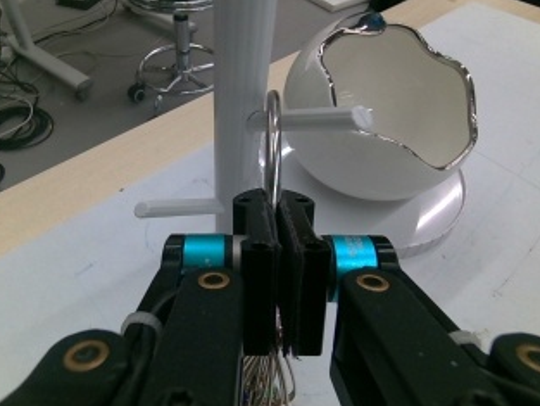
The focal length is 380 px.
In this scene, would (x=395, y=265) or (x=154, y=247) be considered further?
(x=154, y=247)

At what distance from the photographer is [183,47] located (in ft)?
4.16

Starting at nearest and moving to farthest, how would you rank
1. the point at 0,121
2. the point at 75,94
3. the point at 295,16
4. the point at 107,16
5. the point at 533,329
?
1. the point at 533,329
2. the point at 0,121
3. the point at 75,94
4. the point at 107,16
5. the point at 295,16

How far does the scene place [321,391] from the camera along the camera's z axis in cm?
21.8

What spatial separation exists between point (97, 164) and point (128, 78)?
130.8 centimetres

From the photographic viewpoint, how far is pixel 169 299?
0.07 metres

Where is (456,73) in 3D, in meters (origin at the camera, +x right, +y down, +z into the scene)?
(0.135, -0.094, 0.286)

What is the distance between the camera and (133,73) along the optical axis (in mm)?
1499

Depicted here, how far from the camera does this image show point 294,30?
1.87 m

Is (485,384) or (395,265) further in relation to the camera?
(395,265)

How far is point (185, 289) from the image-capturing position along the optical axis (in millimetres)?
69

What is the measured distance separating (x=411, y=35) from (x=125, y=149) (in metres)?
0.26

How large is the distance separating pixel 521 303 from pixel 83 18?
6.830 feet

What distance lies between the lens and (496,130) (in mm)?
390

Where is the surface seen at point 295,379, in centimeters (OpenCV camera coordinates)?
(1.5, 10.3, 22.0)

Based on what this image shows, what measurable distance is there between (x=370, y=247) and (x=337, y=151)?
0.515 ft

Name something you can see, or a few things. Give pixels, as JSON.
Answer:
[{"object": "metal key ring", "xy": [273, 144]}]

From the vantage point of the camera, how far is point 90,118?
1309 mm
